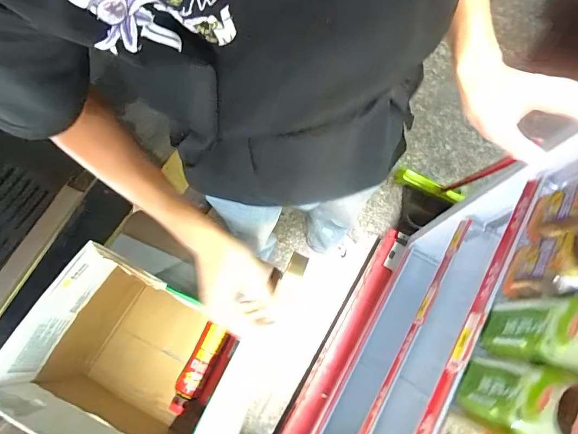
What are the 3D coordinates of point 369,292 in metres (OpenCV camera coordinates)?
(0.281, 0.264, 1.247)

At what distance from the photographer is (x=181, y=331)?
98.5cm

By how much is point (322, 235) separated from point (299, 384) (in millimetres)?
601

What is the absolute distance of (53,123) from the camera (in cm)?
31.5

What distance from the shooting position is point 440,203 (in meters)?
1.407

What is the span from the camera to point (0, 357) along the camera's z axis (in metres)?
0.585

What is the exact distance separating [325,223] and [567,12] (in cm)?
183.9

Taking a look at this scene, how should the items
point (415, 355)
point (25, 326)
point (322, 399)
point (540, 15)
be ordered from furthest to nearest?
point (540, 15), point (322, 399), point (415, 355), point (25, 326)

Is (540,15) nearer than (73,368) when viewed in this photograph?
No

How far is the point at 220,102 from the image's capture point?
1.095ft

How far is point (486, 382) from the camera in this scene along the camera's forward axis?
0.449m

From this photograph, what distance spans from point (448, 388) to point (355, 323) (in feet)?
2.376

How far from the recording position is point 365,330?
1.156 meters

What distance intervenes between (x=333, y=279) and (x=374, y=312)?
37.2 cm

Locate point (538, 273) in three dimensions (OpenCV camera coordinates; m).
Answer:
(0.328, 0.074, 0.469)

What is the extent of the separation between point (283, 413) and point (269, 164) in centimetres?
122.2

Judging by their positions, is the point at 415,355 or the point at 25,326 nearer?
the point at 25,326

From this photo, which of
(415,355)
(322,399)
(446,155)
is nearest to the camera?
(415,355)

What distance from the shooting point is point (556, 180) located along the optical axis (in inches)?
24.47

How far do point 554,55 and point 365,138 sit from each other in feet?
6.839

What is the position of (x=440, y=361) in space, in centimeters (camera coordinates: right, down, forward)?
(37.7, 36.1, 89.2)

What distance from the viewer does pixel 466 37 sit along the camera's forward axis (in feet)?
1.231

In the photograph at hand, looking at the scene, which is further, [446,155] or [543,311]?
[446,155]
